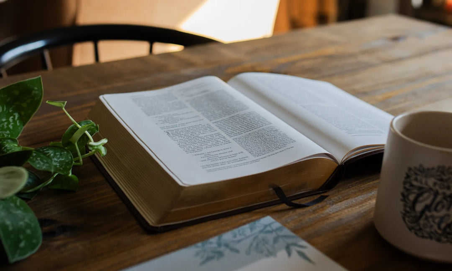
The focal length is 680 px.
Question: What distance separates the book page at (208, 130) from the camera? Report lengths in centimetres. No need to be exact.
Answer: 63 cm

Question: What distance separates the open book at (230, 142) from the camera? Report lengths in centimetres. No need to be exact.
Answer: 60 cm

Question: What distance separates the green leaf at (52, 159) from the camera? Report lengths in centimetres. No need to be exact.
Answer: 55 cm

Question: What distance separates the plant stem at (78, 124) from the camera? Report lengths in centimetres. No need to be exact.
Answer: 57 cm

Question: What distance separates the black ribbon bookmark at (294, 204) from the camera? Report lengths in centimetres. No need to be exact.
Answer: 57 cm

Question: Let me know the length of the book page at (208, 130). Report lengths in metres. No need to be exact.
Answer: 0.21 m

